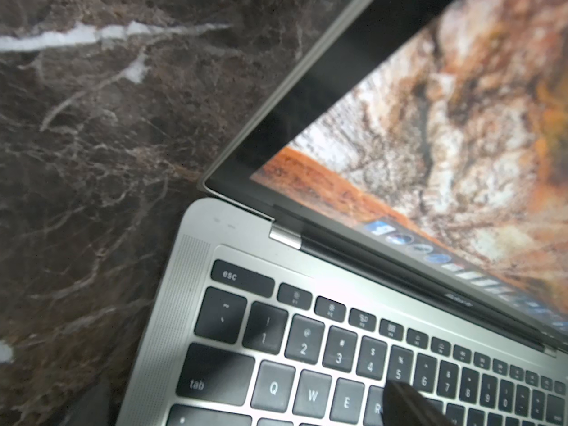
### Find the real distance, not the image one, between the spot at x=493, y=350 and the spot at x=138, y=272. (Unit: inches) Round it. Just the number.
8

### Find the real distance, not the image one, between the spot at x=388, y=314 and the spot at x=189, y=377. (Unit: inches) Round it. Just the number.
4

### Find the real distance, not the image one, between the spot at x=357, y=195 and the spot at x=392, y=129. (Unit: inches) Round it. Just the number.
1

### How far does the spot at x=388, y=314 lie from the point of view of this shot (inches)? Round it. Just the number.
6

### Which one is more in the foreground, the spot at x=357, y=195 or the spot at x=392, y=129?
spot at x=392, y=129

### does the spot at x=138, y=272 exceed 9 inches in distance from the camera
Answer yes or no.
no

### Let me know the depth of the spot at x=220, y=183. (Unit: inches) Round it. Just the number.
4

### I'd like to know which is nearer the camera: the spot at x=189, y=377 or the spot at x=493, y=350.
spot at x=189, y=377

